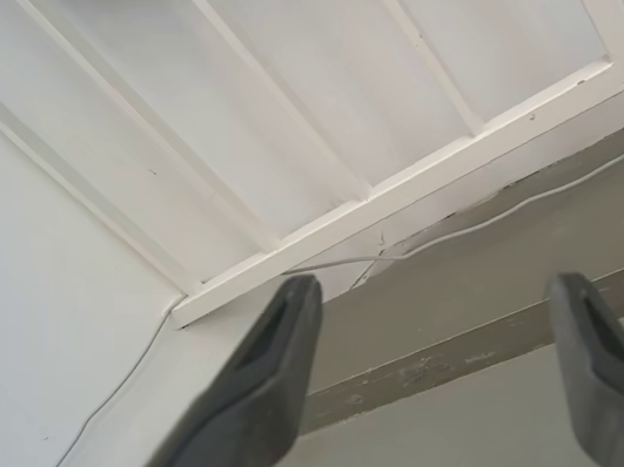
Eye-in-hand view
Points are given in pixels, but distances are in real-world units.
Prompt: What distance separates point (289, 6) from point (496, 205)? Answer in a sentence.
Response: My estimate is 0.470 meters.

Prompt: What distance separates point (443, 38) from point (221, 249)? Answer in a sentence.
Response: My estimate is 0.539 meters.

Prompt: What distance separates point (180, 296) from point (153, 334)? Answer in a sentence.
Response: My estimate is 0.082 meters.

